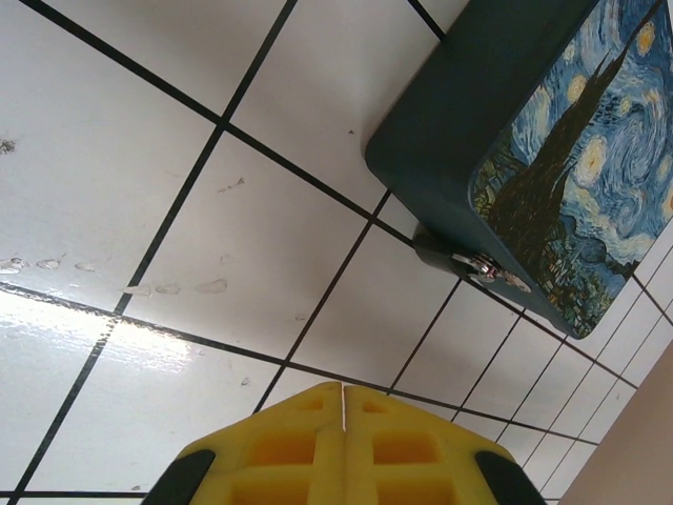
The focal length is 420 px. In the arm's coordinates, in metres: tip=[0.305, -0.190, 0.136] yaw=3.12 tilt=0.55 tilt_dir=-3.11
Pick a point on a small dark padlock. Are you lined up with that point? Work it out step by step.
Small dark padlock: pixel (487, 268)
Spot straight below the gripper: (196, 230)
Gap right in the picture ≈ 0.140 m
Gap up in the picture ≈ -0.033 m
Picture right, in the arm's axes = (cos(yaw), sin(yaw)) = (cos(3.12), sin(3.12)) = (-1.000, 0.022)
Picture up, in the arm's axes = (-sin(yaw), cos(yaw)) = (-0.022, -1.000)
Move = gap right × picture right + gap up × picture up = 0.140 × (-1.000, 0.022) + (-0.033) × (-0.022, -1.000) = (-0.139, 0.036) m
New position = tip + move = (0.305, -0.190) + (-0.139, 0.036) = (0.166, -0.154) m
Distance to move = √((-0.139)² + 0.036²) = 0.144 m
Lined up (within 0.02 m)? 0.144 ≥ 0.02, so no
